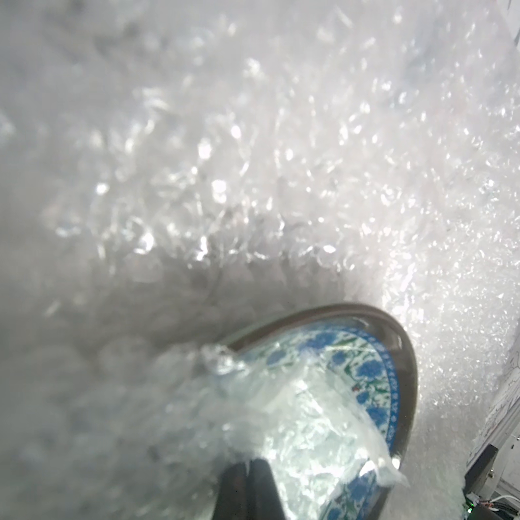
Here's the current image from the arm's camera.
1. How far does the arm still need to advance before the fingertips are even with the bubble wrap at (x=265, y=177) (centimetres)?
1.2 cm
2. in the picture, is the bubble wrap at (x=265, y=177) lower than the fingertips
no
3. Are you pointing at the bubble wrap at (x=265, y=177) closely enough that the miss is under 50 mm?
no
